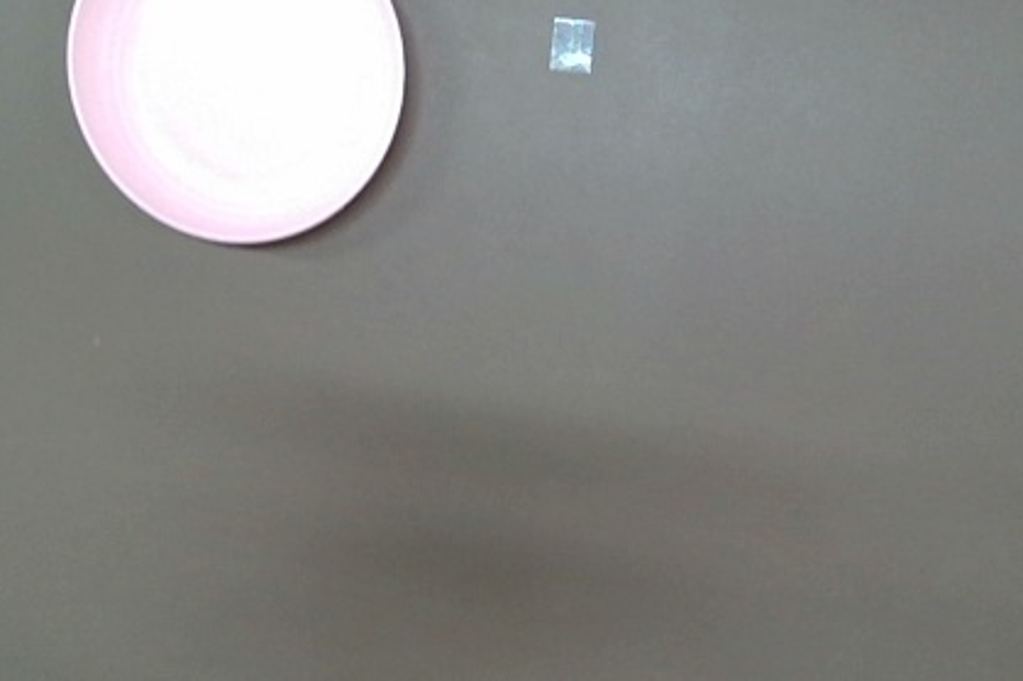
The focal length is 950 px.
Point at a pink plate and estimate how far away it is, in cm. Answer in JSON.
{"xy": [233, 28], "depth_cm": 55.9}
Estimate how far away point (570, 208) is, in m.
0.57
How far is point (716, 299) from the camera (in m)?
0.57
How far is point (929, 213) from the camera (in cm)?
56.1
